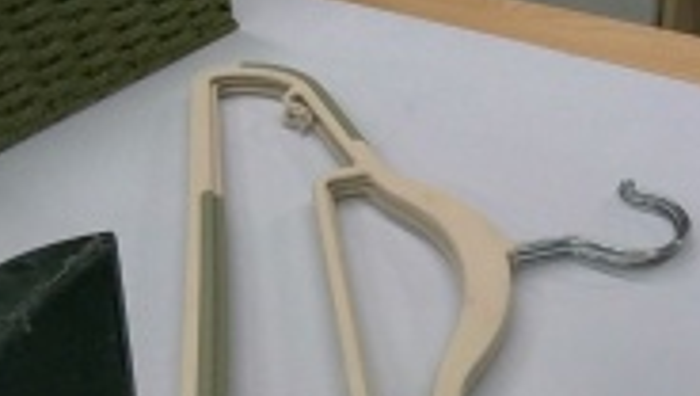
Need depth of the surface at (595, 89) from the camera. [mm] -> 445 millimetres
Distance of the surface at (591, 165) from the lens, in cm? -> 38.9 centimetres
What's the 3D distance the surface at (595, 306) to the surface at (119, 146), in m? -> 0.277 metres
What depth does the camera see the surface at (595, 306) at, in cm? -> 31.5 centimetres
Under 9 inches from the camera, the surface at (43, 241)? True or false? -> False
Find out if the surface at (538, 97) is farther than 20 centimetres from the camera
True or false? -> True
